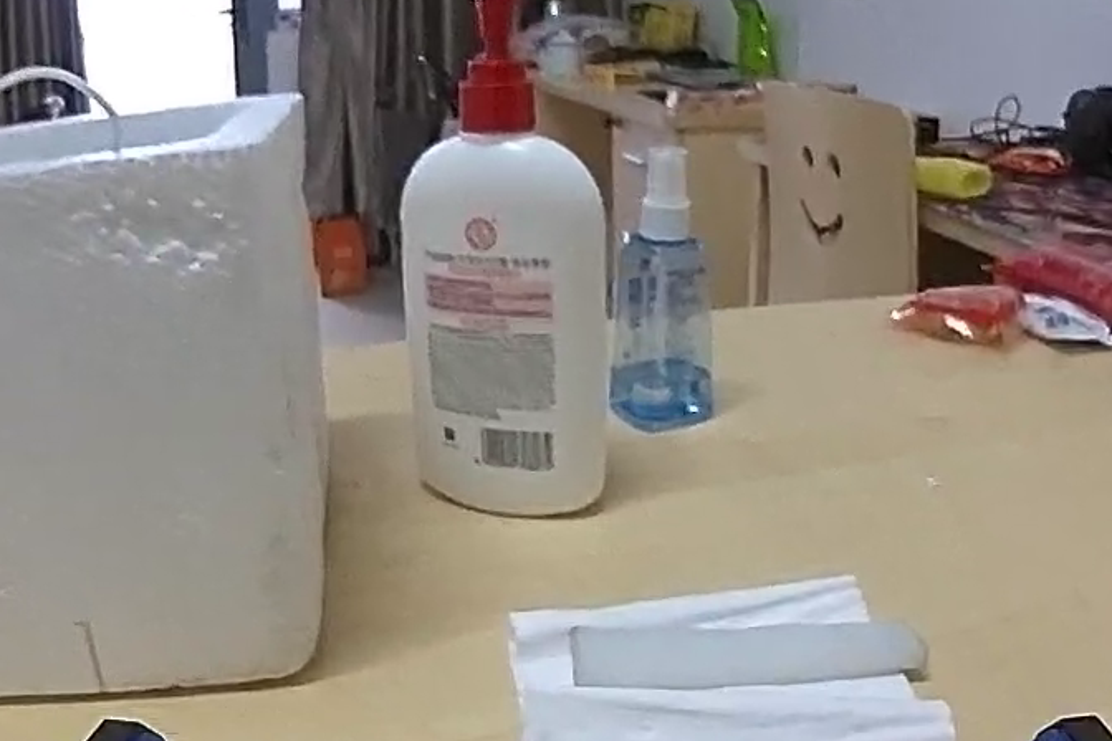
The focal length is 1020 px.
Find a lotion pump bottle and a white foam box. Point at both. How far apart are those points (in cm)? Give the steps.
Lotion pump bottle: at (507, 320), depth ≈ 36.3 cm
White foam box: at (42, 404), depth ≈ 24.5 cm
Difference in the image plane ≈ 12.1 cm
Depth difference = 36.3 − 24.5 = 11.8 cm
Total distance = √(difference in the image plane² + depth difference²) = √(12.1² + 11.8²) = 16.9 cm
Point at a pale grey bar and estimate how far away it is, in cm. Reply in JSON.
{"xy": [737, 654], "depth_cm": 29.9}
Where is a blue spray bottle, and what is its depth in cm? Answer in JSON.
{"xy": [662, 305], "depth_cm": 45.5}
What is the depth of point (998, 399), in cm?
51.5
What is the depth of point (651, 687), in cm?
29.1
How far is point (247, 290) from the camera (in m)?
0.249
